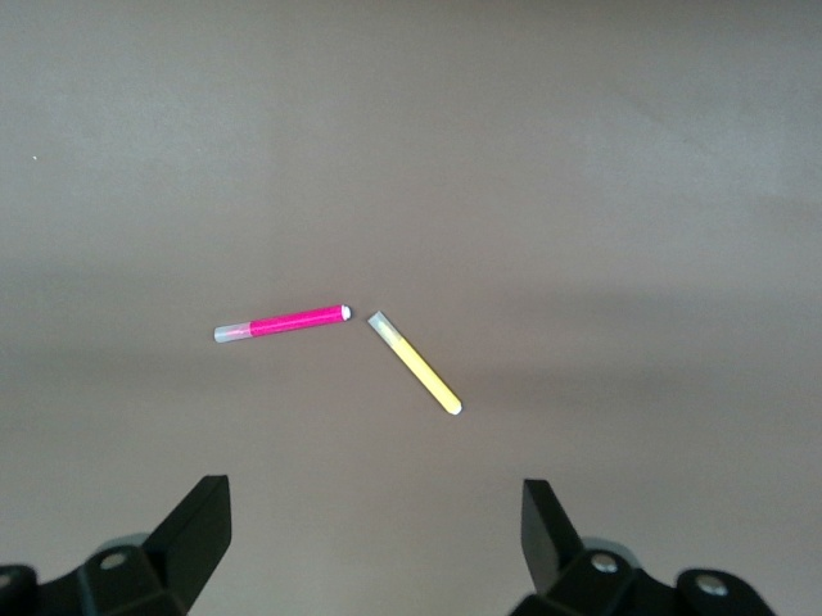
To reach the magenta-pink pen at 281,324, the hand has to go left.
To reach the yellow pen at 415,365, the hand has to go right.
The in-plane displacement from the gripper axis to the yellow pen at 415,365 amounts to 0.6 in to the right and 1.3 in down.
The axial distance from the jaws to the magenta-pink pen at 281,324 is 12.8 in.
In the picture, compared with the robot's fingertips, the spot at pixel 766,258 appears higher.
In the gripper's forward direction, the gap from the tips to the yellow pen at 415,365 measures 13.0 in.
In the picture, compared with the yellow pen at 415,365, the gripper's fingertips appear lower.
